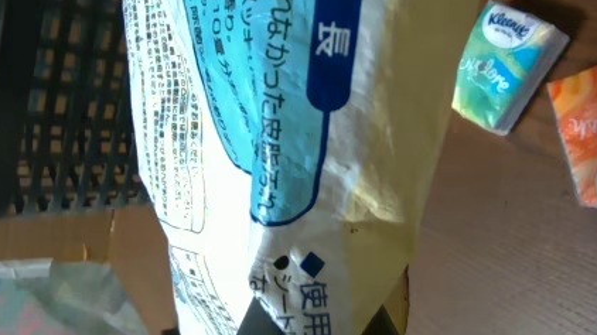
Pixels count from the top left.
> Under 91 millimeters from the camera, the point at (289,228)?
yes
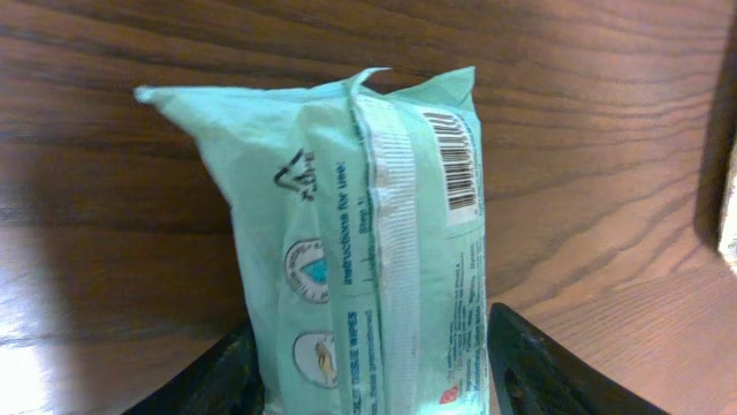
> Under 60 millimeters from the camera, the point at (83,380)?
no
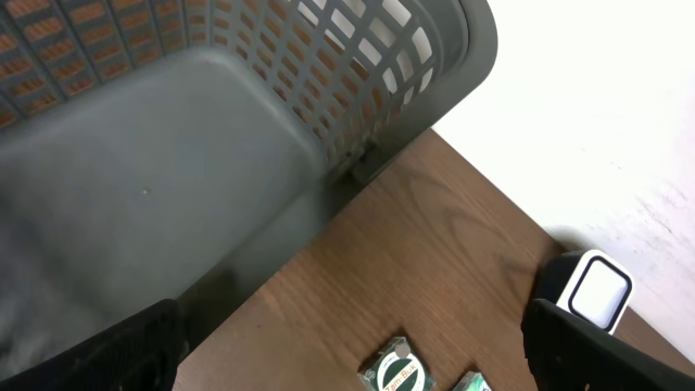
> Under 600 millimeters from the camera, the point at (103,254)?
yes
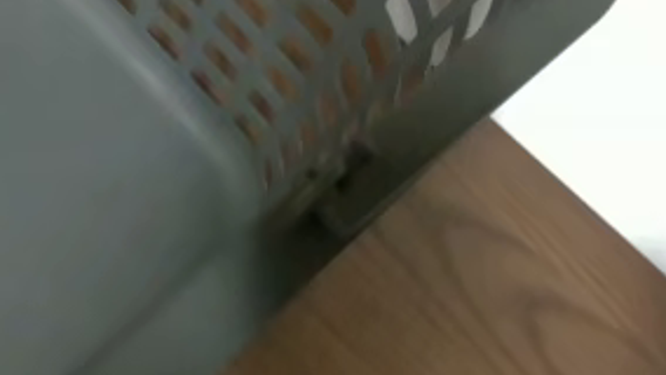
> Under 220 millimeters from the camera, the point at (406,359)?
no
